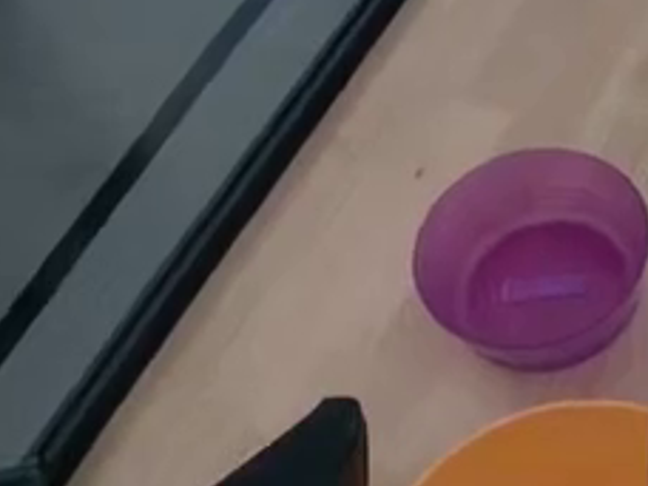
The spot at (541, 140) lies at roughly 53.8 cm from the camera.
Of the spot at (629, 473) and the spot at (61, 379), nearest the camera position is the spot at (629, 473).
The direct distance between the spot at (527, 299) and the spot at (541, 140) works out to 11.2 cm.
From the lens, the spot at (405, 470) is about 44.9 cm away.
In the comparison between the spot at (527, 299) and the spot at (268, 38), the closer to the camera is the spot at (527, 299).
Looking through the camera, the spot at (72, 72) is about 208.4 cm away.
